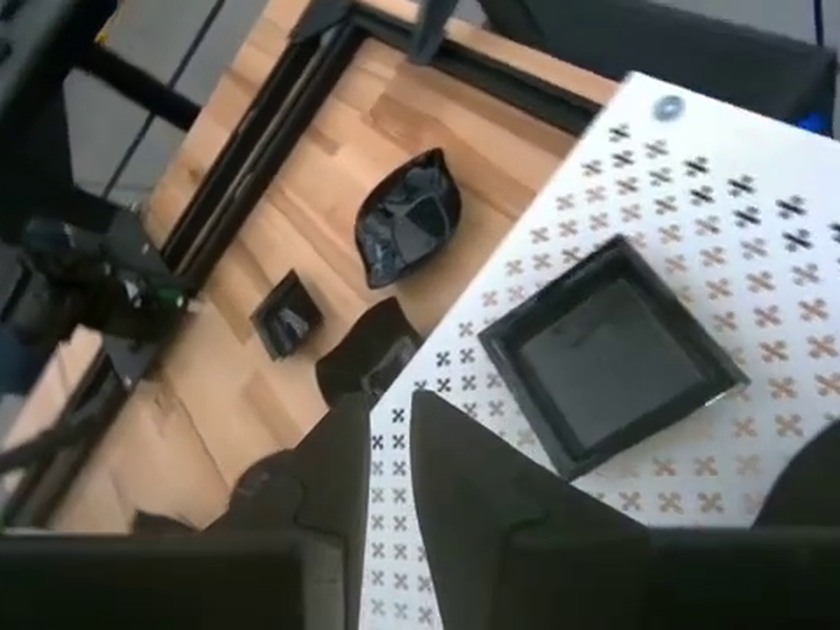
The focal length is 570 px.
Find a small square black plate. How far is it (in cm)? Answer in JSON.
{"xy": [608, 357], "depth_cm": 19.1}
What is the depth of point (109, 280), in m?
0.552
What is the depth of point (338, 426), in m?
0.087
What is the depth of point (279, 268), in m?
0.520
